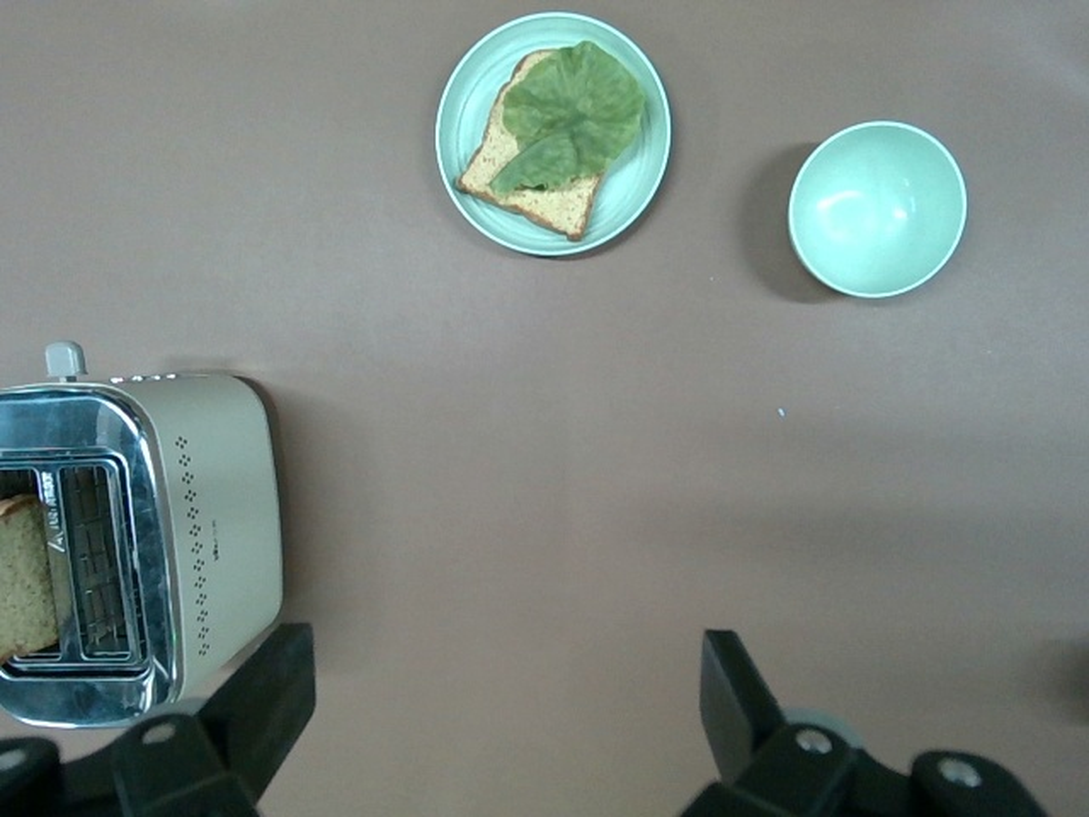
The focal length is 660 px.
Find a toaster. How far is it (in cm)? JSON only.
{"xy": [148, 468], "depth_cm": 44.8}
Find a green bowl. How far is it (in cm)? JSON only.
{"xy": [878, 196], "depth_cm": 54.8}
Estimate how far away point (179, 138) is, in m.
0.60
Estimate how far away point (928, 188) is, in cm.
52.8
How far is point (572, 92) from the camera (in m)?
0.54
